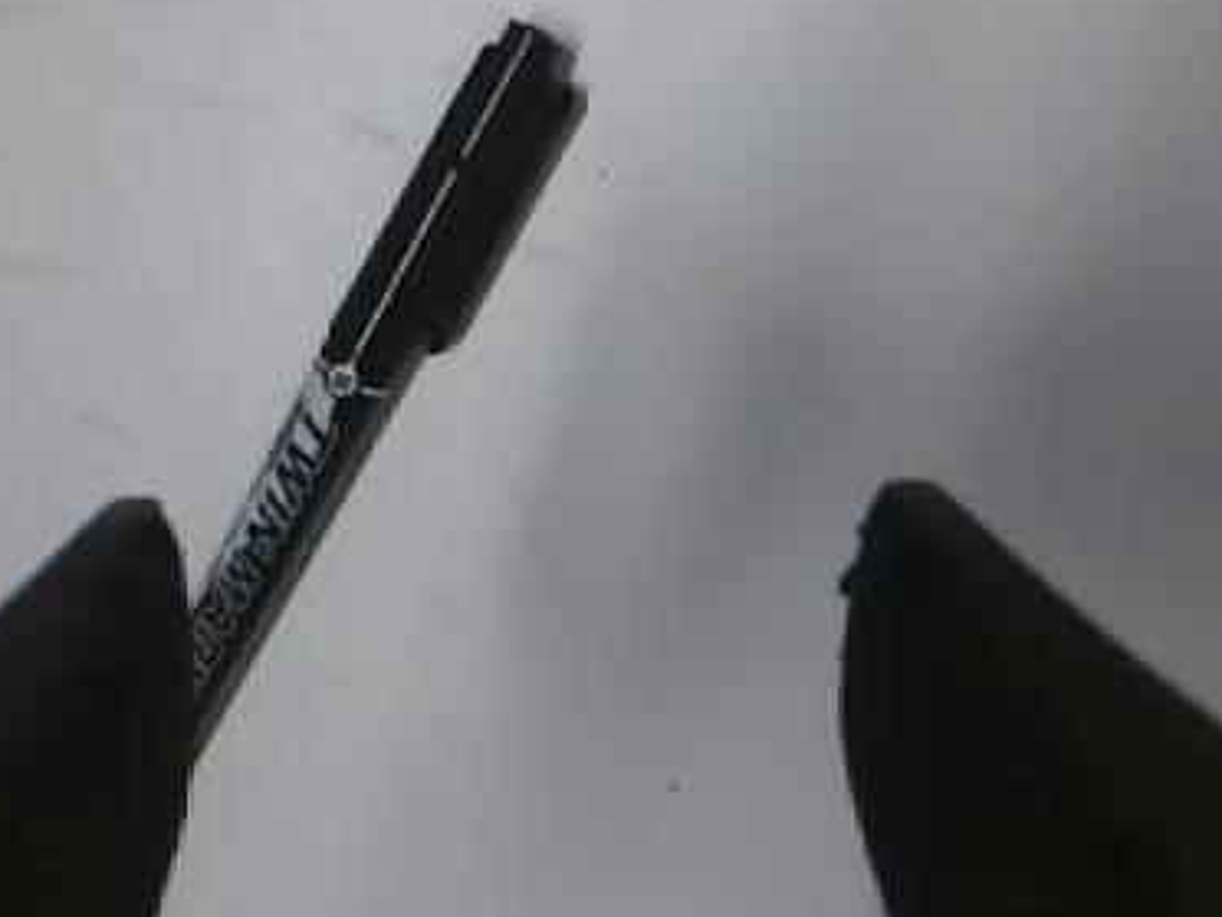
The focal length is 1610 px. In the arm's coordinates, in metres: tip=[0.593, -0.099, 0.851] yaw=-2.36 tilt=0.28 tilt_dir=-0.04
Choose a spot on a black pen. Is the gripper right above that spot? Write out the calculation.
Black pen: pixel (474, 188)
Spot straight below the gripper: (621, 388)
Gap right in the picture ~ -0.016 m
Gap up in the picture ~ 0.023 m
Picture right, in the arm's axes = (cos(yaw), sin(yaw)) = (cos(-2.36), sin(-2.36)) = (-0.710, -0.704)
Picture up, in the arm's axes = (-sin(yaw), cos(yaw)) = (0.704, -0.710)
Move = gap right * picture right + gap up * picture up = -0.016 * (-0.710, -0.704) + 0.023 * (0.704, -0.710) = (0.028, -0.005) m
Target = tip + move = (0.593, -0.099) + (0.028, -0.005) = (0.621, -0.104) m
Distance to move = sqrt(0.028**2 + (-0.005)**2) = 0.028 m
Lined up (within 0.02 m)? 0.028 >= 0.02, so no
